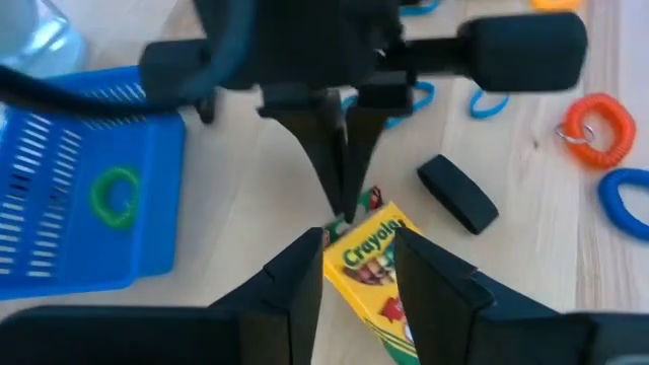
Operator: Taking depth into account, what's the distance between the blue basket at 91,193 and the crayon box at 370,279 in centimeters? Just the number.
Robot: 22.4
Operator: Check whether the distance from the camera to the crayon box at 370,279 exceeds 40 cm.
Robot: No
Operator: what depth is the blue basket at 91,193 at
Use centimeters. Just the number.
Robot: 25.1
Operator: What's the z-distance of the surface at 404,340 from the camera in centimeters? Just the number.
Robot: 15.5
